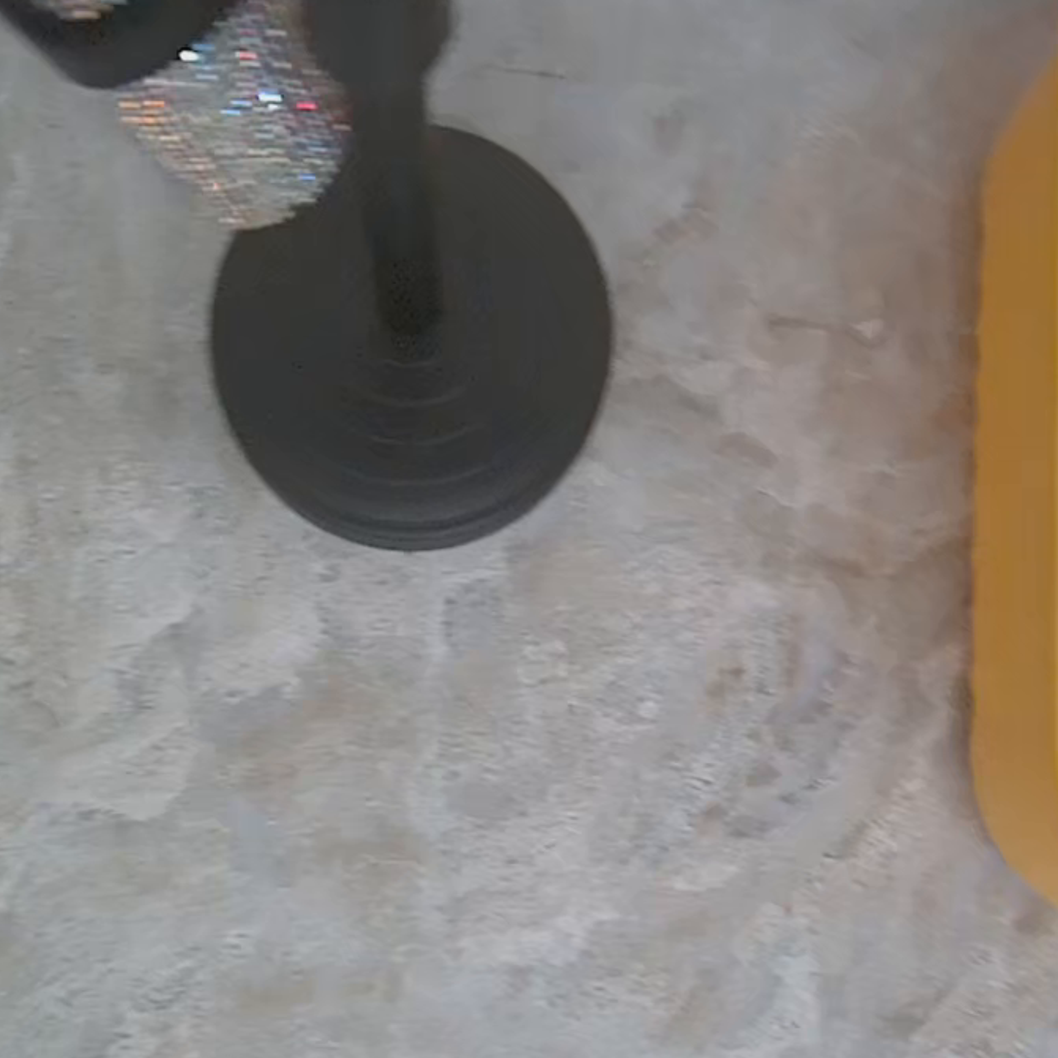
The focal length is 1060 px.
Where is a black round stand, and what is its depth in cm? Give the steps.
Pixel: (413, 431)
Opposite edges: (248, 457), (591, 244)
Apparent span = √((591 - 248)² + (457 - 244)²) = 404 px
True span ≈ 10.4 cm
Distance from the camera = focal length · true span / apparent span = 1060 · 10.4 / 404 = 27.3 cm
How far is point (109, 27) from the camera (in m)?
0.145
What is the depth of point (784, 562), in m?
0.285
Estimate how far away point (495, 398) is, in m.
0.274
